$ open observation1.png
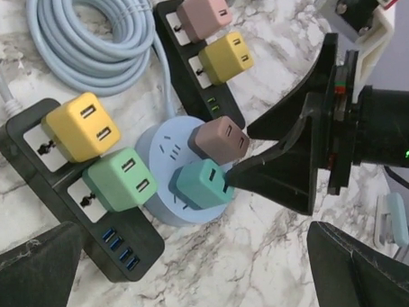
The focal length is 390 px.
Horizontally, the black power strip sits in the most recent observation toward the left.
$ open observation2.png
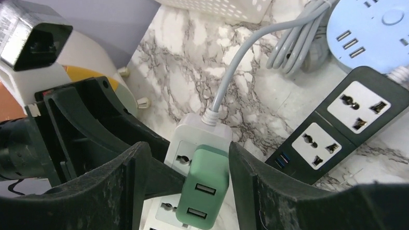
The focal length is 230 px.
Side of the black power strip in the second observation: right.
